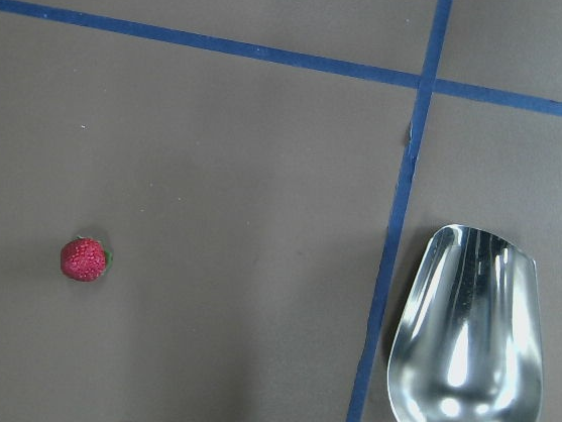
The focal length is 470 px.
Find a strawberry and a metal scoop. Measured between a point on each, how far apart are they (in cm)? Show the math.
Strawberry: pixel (85, 259), depth ≈ 32.6 cm
Metal scoop: pixel (466, 350), depth ≈ 31.5 cm
Offset across the image ≈ 26.8 cm
Depth offset = 32.6 - 31.5 = 1.1 cm
Straight-line distance = sqrt(offset across the image^2 + depth offset^2) = sqrt(26.8^2 + 1.1^2) = 26.8 cm
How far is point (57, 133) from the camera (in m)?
0.352
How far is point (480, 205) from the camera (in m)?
0.329
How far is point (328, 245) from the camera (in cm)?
33.7
